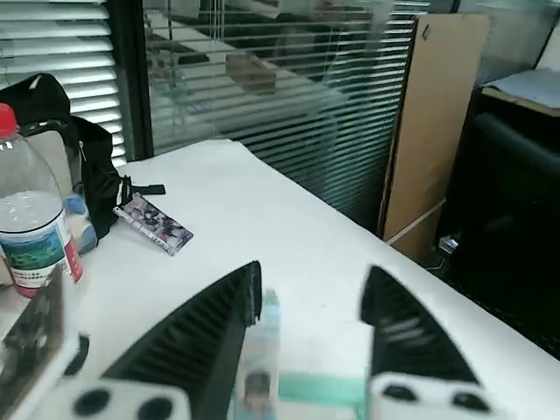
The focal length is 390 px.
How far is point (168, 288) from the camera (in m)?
0.46
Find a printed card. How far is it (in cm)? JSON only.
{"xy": [154, 224], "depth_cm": 52.1}
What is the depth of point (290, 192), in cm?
64.3
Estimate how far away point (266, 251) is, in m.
0.53
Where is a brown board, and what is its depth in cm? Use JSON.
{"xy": [435, 132], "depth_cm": 114.4}
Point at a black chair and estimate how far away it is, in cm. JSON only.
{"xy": [516, 210], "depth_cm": 53.1}
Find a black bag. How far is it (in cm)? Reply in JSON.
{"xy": [84, 149], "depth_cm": 44.8}
